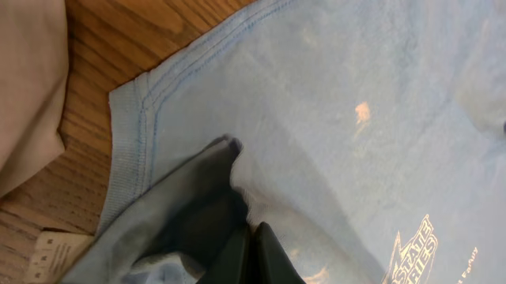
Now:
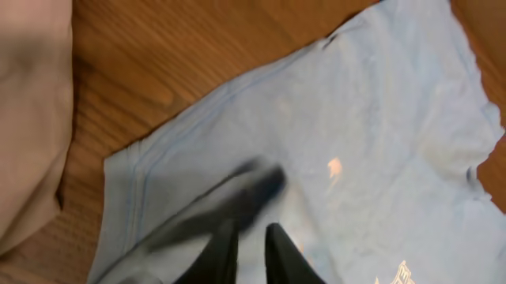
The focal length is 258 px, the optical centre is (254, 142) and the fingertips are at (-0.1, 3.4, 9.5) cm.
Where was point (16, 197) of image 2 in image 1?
[14, 124]
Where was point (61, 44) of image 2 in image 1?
out of view
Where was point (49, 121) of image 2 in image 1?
[40, 42]
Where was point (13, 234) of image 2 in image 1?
[15, 171]
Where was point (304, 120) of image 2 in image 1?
[331, 57]
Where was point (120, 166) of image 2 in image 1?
[127, 101]
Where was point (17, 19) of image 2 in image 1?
out of view
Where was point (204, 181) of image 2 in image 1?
[220, 121]
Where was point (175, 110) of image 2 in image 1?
[186, 40]
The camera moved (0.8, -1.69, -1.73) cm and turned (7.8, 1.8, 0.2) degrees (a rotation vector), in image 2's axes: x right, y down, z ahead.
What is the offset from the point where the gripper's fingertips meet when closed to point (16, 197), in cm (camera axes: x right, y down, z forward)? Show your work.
Same point in image 1: (14, 124)
Lens distortion: small
With the camera's turn undone = (14, 124) rotated by (-7.8, -1.8, -0.2) degrees = (-2, 160)
Shift in y = 160 - 197 = -37 px
Pixels from centre = 160 - 142 = 18 px
Depth = (focal length · move down - pixels from centre · move ahead) / shift = (258 · (-1.69) - 18 · (-1.73)) / (-37) = (-436.02 - (-31.14)) / (-37) = -404.88 / (-37) = 10.9 cm
Right of the camera ≈ -10.2 cm
Down from the camera ≈ 2.4 cm
Offset = (right, down, depth) - fingertips = (-10.2, 2.4, 10.9) - (-0.1, 3.4, 9.5) = (-10.1, -1.0, 1.4) cm
Between the fingers? no
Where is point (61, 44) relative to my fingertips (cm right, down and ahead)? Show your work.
Same point in image 1: out of view, so can't triangulate
Depth by eye ≈ 12.1 cm
Right of the camera ≈ -9.2 cm
Down from the camera ≈ -4.7 cm
Offset = (right, down, depth) - fingertips = (-9.2, -4.7, 12.1) - (-0.1, 3.4, 9.5) = (-9.1, -8.1, 2.6) cm
Between the fingers? no
